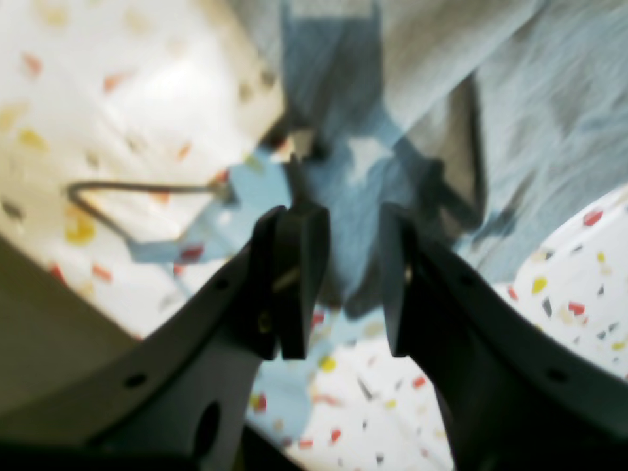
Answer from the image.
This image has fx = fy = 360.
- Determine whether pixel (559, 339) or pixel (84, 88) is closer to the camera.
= pixel (84, 88)
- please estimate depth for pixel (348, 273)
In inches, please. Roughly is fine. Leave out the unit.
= 8
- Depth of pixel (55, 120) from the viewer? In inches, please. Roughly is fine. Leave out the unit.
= 6
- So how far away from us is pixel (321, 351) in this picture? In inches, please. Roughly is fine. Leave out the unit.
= 8
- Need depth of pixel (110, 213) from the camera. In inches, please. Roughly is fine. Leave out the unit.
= 6
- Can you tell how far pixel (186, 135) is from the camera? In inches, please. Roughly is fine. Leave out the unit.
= 6
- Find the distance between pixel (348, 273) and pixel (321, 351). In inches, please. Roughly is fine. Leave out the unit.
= 2
